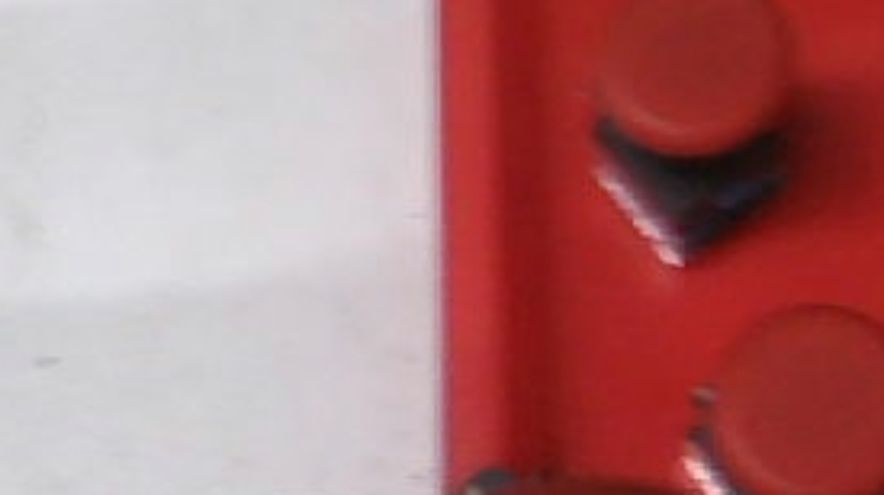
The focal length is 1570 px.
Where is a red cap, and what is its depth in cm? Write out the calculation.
Pixel: (692, 75)
Edges: (599, 64), (789, 64)
Size in the image = 789 - 599 = 190 px
True size ≈ 3.6 cm
Depth = focal length · true size / size in the image = 1570 · 3.6 / 190 = 29.7 cm
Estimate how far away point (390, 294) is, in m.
0.364
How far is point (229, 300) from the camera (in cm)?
36.4
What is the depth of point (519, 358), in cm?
34.2
